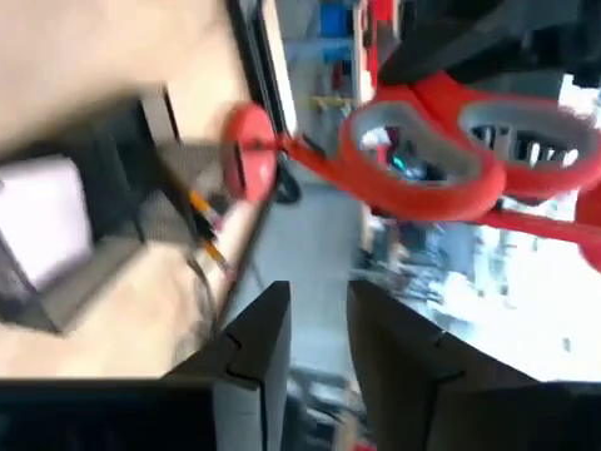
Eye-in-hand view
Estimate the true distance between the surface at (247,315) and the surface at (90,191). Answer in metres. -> approximately 0.283 m
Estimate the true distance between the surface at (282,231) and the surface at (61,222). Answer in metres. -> approximately 3.136 m
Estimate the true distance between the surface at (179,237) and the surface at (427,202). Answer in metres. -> approximately 0.243 m
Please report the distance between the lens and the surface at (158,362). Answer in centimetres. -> approximately 45.2 cm
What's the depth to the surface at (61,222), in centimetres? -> approximately 28.9 cm
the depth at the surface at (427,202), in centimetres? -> approximately 12.1 cm
